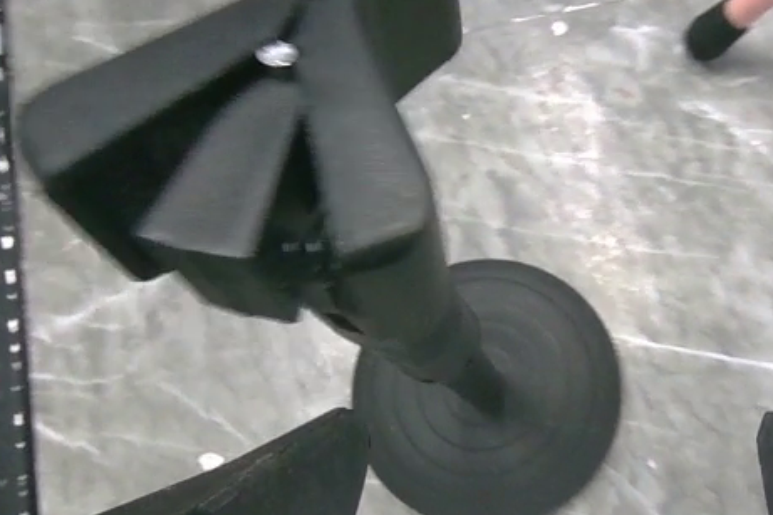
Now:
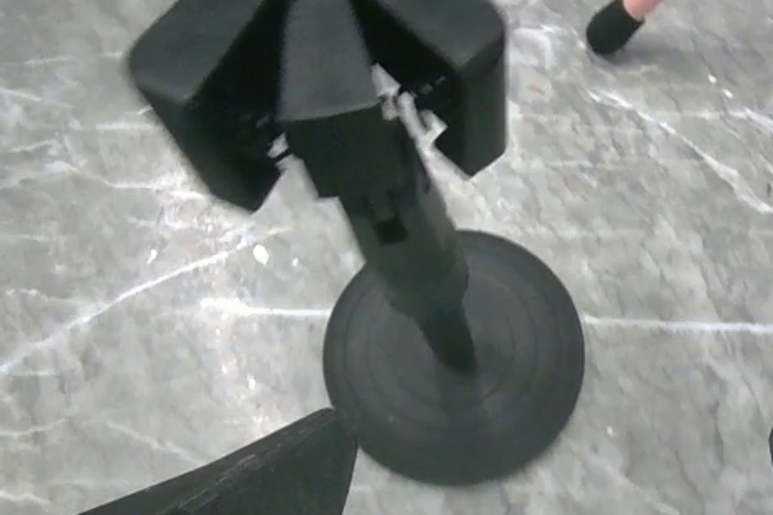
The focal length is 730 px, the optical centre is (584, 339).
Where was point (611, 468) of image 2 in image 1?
[647, 503]
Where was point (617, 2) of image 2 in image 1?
[722, 7]
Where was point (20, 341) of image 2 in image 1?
[94, 294]
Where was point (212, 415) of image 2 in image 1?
[257, 389]
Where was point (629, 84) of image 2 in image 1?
[724, 96]
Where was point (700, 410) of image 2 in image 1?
[751, 454]
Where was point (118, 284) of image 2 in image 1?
hidden
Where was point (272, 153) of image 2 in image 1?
moved
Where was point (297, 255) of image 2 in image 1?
hidden
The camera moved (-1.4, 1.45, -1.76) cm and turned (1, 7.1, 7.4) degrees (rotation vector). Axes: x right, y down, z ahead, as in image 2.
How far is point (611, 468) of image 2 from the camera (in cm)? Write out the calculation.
Same point in image 1: (647, 503)
Lens distortion: small
Corrected for the turn = (647, 503) rotated by (-1, -7.1, -7.4) degrees = (578, 512)
Disparity in y = 512 - 468 = 44 px
Pixels from centre = 512 - 339 = 173 px
Depth = (focal length * move down - pixels from centre * move ahead) / disparity = (730 * 1.45 - 173 * (-1.76)) / 44 = (1058.5 - (-304.48)) / 44 = 1362.98 / 44 = 31.0 cm
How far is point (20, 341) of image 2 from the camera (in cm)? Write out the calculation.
Same point in image 1: (94, 294)
Lens distortion: too large to triangulate
Depth ~ 30.3 cm
